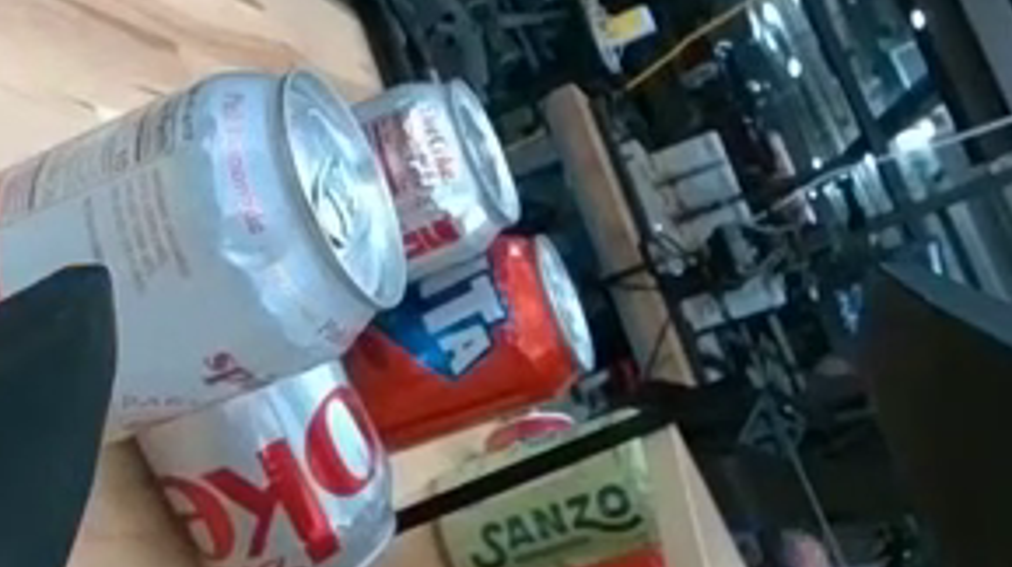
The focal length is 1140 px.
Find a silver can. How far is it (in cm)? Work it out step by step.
Location: (432, 138)
Edges: (415, 84), (472, 261)
Size in the image = sqrt((472 - 415)^2 + (261 - 84)^2) = 186 px
True size ≈ 6.2 cm
Depth = focal length * true size / size in the image = 1140 * 6.2 / 186 = 38.0 cm
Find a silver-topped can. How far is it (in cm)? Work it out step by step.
Location: (271, 463)
Edges: (191, 533), (382, 445)
Size in the image = sqrt((382 - 191)^2 + (533 - 445)^2) = 210 px
True size ≈ 6.3 cm
Depth = focal length * true size / size in the image = 1140 * 6.3 / 210 = 34.2 cm
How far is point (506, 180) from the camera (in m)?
0.401
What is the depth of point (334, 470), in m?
0.337
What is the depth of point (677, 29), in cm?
353.0
